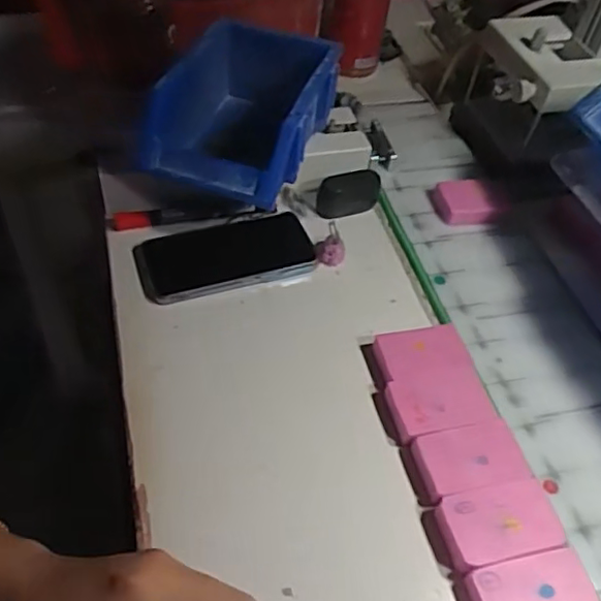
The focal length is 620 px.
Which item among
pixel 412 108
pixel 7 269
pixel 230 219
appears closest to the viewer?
pixel 230 219

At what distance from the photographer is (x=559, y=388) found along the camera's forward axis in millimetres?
482

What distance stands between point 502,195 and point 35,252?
0.666 meters

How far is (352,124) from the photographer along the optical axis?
25.06 inches

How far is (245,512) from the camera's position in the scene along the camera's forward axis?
0.408m

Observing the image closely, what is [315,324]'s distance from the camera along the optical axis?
20.12 inches

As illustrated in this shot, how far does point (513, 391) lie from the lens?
47.6 cm

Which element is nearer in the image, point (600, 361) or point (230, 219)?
point (600, 361)

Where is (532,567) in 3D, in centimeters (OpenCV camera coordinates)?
(13.9, 16.1, 38.0)

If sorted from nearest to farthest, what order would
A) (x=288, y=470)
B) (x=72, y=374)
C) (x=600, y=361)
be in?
1. (x=288, y=470)
2. (x=600, y=361)
3. (x=72, y=374)

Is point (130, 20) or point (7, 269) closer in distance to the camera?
point (130, 20)

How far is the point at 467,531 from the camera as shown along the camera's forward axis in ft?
1.282

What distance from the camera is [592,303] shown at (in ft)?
1.825

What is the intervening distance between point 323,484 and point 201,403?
107mm

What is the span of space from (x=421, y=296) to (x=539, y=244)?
139 millimetres

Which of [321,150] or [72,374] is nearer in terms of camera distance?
[321,150]

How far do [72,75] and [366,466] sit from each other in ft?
2.012

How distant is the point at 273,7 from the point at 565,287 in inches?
17.99

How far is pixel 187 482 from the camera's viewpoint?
0.415 meters

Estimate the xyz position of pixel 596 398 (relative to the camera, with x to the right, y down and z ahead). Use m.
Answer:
(0.223, 0.074, 0.479)

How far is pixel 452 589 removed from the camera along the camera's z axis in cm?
38.6

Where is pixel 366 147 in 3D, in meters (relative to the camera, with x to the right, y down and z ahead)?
(0.062, -0.146, 0.599)

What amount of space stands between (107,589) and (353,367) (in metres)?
0.262
